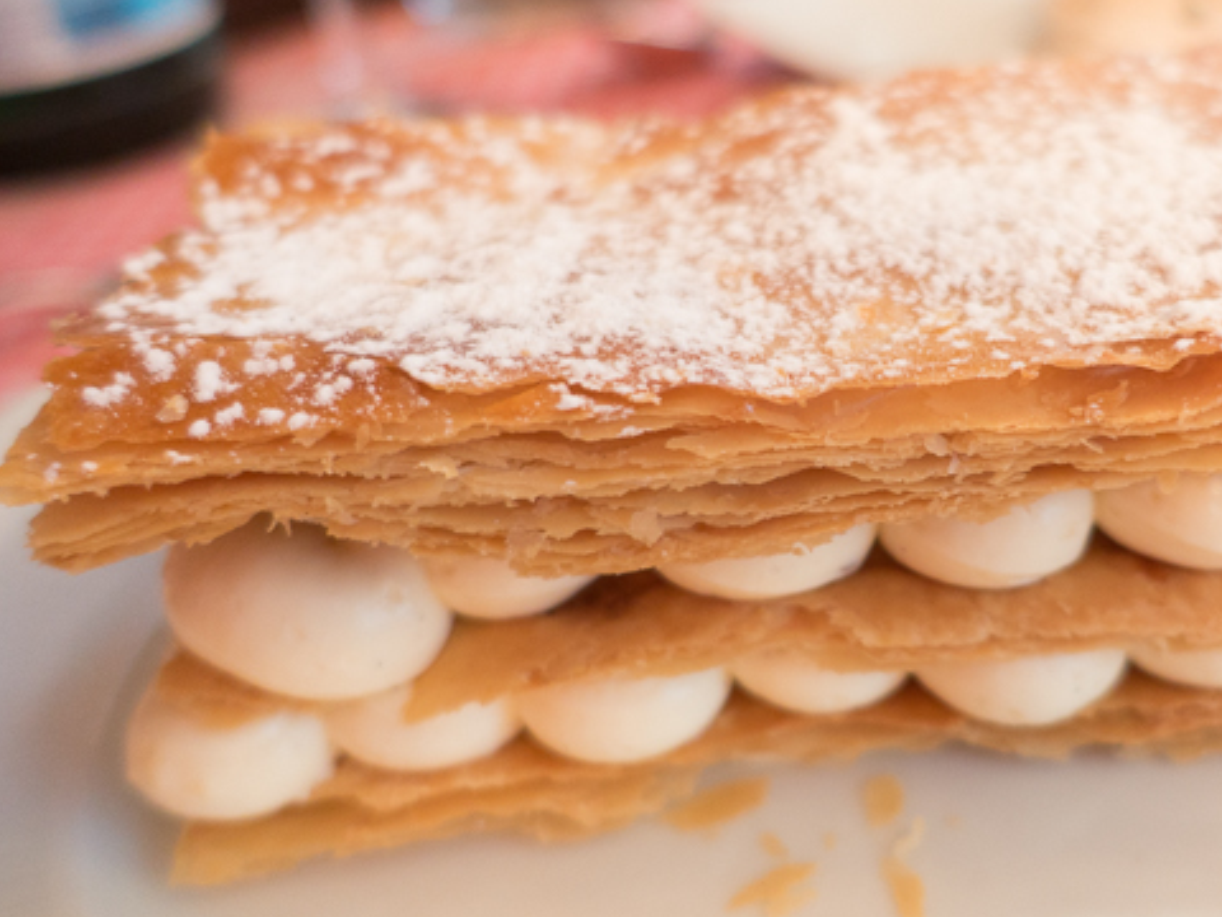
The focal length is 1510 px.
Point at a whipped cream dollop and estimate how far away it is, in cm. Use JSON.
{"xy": [304, 612], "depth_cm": 11.2}
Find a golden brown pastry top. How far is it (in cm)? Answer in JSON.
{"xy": [800, 243], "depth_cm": 11.7}
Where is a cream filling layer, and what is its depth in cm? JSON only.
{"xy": [408, 597], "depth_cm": 11.6}
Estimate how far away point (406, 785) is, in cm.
12.1
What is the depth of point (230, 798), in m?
0.117
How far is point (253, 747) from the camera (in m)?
0.118
